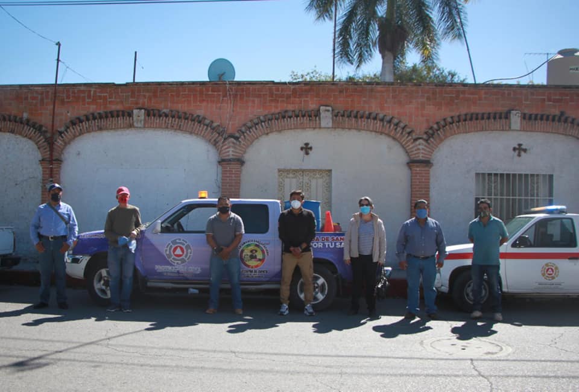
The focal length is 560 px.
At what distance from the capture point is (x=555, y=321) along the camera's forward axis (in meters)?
8.27

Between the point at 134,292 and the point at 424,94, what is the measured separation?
25.6 feet

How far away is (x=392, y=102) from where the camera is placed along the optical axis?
12.8 metres

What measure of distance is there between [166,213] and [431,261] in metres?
4.14

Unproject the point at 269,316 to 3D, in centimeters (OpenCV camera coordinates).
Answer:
(-29, 179, 827)

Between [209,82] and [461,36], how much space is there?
11.4 metres

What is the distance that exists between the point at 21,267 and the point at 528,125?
38.8 feet

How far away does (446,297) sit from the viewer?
10117mm

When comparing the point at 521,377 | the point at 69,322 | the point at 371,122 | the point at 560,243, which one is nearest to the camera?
the point at 521,377

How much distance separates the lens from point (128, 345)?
245 inches

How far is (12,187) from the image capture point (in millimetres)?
13391

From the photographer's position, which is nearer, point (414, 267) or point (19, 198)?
point (414, 267)

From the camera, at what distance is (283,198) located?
12820 mm

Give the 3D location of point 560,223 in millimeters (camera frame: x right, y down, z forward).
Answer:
(4335, 440, 8922)

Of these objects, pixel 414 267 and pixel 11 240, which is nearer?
pixel 414 267

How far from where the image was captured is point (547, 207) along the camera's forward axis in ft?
30.5

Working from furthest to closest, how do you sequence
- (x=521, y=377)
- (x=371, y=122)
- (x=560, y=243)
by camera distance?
(x=371, y=122) → (x=560, y=243) → (x=521, y=377)

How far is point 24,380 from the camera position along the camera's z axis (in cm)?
489

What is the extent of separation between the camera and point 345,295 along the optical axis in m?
8.99

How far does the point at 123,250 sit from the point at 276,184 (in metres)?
5.04

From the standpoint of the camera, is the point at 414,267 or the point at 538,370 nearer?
the point at 538,370

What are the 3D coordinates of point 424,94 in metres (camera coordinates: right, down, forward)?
(3.10, -2.34, 12.80)

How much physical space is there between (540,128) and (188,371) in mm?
10547
